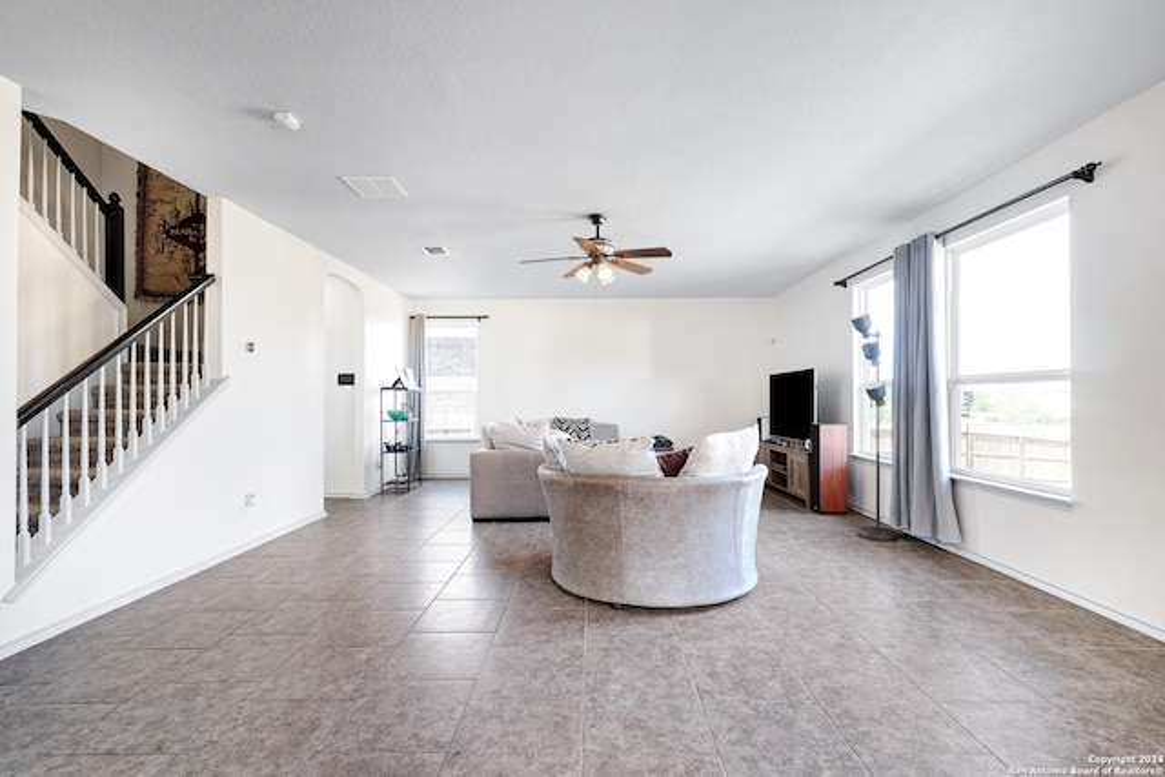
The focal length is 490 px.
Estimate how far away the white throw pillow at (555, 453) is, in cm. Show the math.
Endpoints: (555, 429), (555, 469)
Physical span ≈ 24.4 cm
Span in the image = 469 - 429 = 40 px
Distance from the camera = focal length × physical span / span in the image = 490 × 24.4 / 40 = 298.9 cm
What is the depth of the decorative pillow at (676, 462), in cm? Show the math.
Endpoints: (657, 456), (689, 456)
Physical span ≈ 19.6 cm
Span in the image = 689 - 657 = 32 px
Distance from the camera = focal length × physical span / span in the image = 490 × 19.6 / 32 = 300.1 cm
